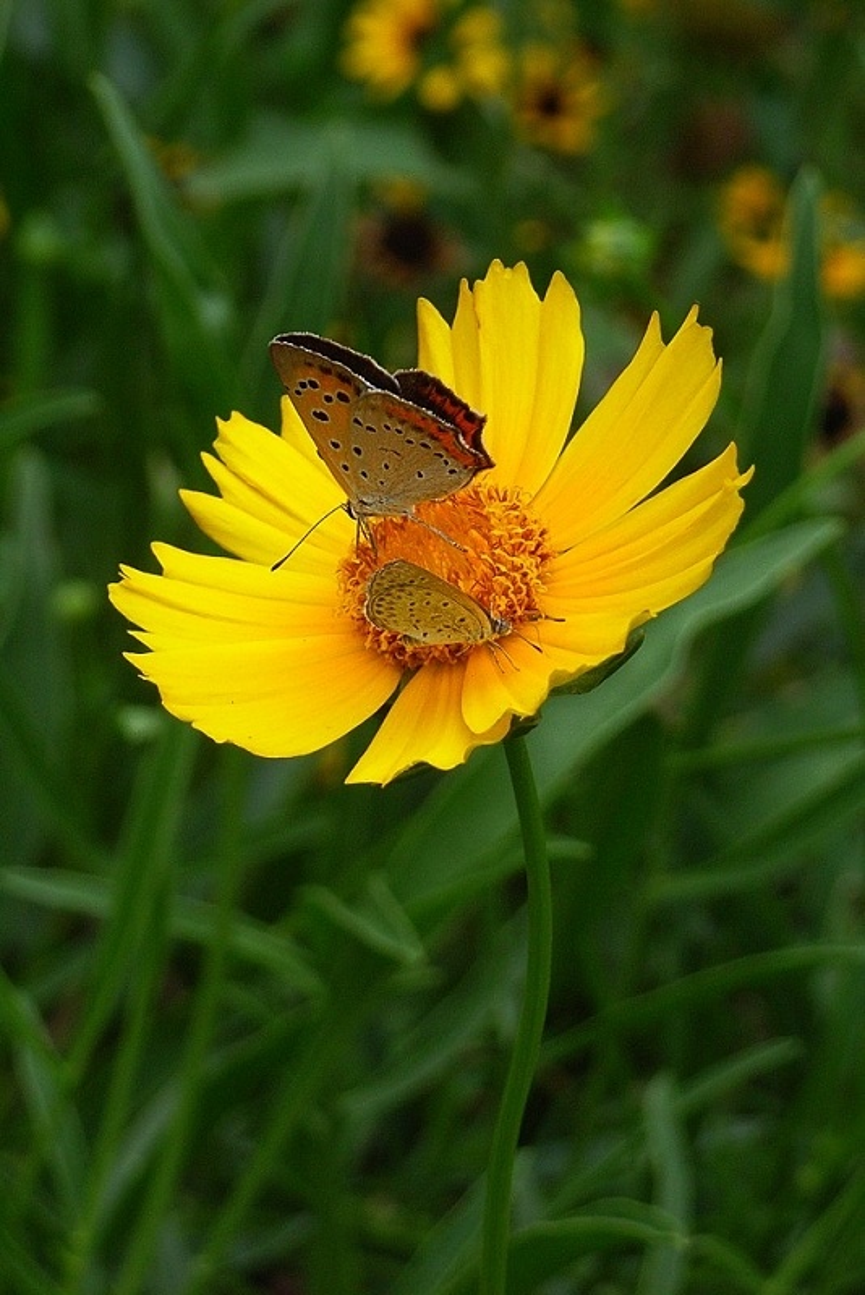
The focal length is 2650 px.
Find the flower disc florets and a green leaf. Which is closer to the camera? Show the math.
Flower disc florets: at (468, 565), depth ≈ 21.7 cm
Green leaf: at (577, 732), depth ≈ 25.0 cm
Compare the depths: 21.7 < 25.0
Closer to the camera: flower disc florets
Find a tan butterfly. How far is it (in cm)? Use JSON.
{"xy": [379, 428], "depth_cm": 19.7}
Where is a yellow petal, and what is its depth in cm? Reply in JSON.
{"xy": [271, 688], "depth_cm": 21.2}
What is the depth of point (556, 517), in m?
0.220
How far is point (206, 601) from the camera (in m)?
0.215
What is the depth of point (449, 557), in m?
0.219
